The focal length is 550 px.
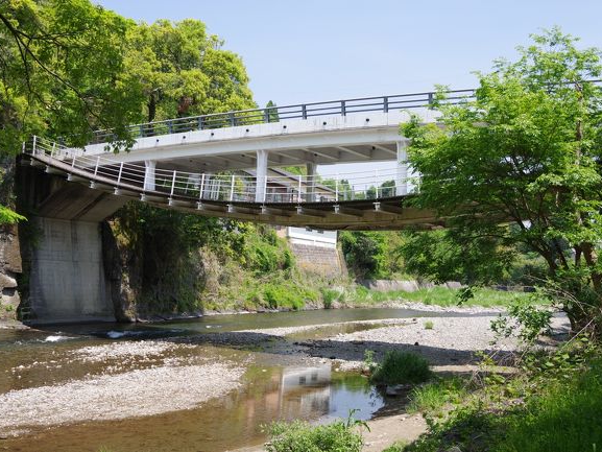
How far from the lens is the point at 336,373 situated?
13393 mm

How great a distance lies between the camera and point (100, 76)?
724cm

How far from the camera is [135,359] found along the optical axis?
1493cm

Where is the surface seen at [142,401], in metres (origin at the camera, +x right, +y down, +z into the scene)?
(-2.88, 3.19, 10.13)

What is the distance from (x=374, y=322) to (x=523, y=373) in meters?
21.0

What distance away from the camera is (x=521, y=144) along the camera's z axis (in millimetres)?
10481

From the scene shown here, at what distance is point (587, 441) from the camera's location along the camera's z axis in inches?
153

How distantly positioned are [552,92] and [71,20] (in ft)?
31.4

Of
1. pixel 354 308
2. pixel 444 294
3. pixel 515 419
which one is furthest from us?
pixel 444 294

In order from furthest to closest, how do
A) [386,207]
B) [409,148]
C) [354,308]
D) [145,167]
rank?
[354,308] → [145,167] → [386,207] → [409,148]

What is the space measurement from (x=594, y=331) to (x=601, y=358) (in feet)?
4.85

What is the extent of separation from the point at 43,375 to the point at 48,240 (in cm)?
1370

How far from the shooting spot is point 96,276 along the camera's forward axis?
26.4 metres

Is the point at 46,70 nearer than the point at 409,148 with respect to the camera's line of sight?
Yes

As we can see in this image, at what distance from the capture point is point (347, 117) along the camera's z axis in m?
19.5

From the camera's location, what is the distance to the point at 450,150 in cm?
1106

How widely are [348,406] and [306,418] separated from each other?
1183 millimetres

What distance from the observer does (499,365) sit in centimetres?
823

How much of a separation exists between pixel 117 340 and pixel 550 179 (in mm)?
14724

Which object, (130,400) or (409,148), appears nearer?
(130,400)

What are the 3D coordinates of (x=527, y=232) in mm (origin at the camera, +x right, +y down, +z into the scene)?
(4488, 124, 10898)

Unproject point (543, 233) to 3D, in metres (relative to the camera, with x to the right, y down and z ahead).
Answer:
(4.66, 0.14, 10.59)
